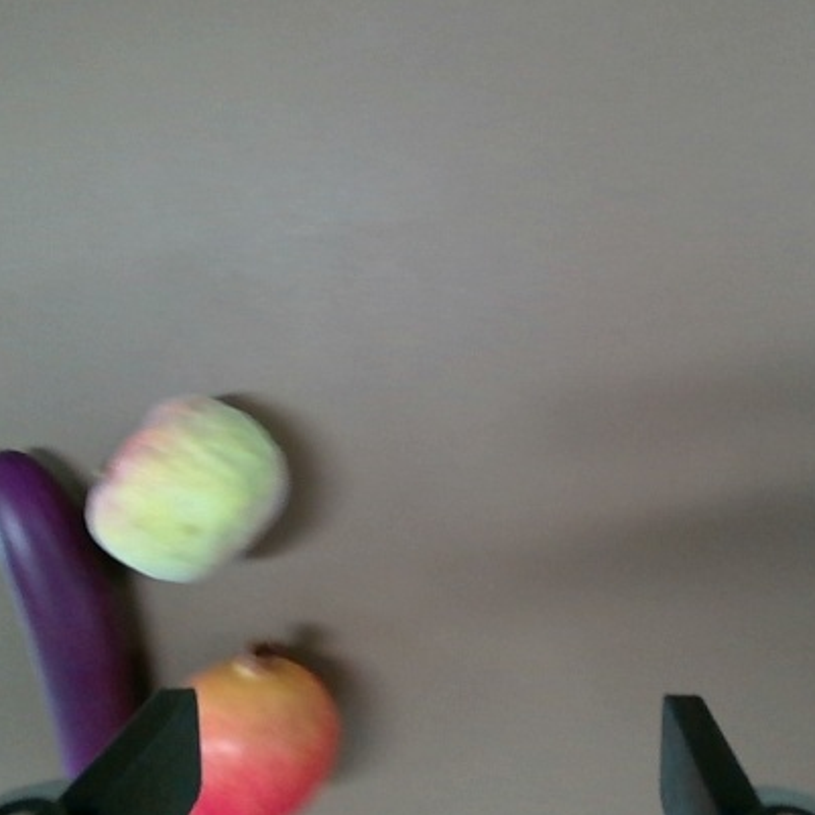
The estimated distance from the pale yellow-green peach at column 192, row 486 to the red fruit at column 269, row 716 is 11cm.
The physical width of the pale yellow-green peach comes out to 8cm.
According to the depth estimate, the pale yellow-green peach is 31cm from the camera.
